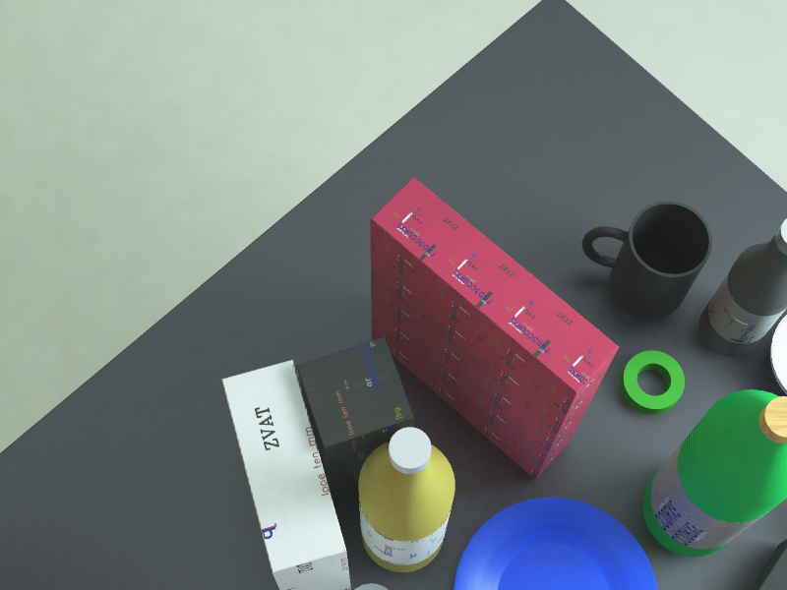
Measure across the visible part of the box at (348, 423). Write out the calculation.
Physical size ≈ 7.8 cm
Endpoints: (313, 435), (409, 405)
Apparent size = √((409 - 313)² + (435 - 405)²) = 101 px
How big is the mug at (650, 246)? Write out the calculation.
Physical size ≈ 9.2 cm
Endpoints: (633, 219), (684, 298)
Apparent size = √((684 - 633)² + (298 - 219)²) = 94 px
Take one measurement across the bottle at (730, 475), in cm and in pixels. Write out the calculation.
Physical size ≈ 8.4 cm
Endpoints: (686, 439), (770, 509)
Apparent size = √((770 - 686)² + (509 - 439)²) = 109 px
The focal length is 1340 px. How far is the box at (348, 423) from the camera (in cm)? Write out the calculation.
Distance from the camera = focal length · physical size / apparent size = 1340 · 7.8 / 101 = 103.5 cm
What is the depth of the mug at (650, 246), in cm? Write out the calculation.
Distance from the camera = focal length · physical size / apparent size = 1340 · 9.2 / 94 = 131.1 cm
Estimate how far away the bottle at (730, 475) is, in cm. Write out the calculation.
Distance from the camera = focal length · physical size / apparent size = 1340 · 8.4 / 109 = 103.3 cm
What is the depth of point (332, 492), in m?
1.185
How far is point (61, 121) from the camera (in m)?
2.306
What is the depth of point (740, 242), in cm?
133.5
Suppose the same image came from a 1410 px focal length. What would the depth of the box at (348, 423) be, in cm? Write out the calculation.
Distance from the camera = focal length · physical size / apparent size = 1410 · 7.8 / 101 = 108.9 cm
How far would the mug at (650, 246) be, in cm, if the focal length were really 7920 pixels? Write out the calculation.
Distance from the camera = focal length · physical size / apparent size = 7920 · 9.2 / 94 = 775.1 cm
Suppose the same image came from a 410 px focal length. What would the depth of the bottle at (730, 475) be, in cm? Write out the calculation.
Distance from the camera = focal length · physical size / apparent size = 410 · 8.4 / 109 = 31.6 cm
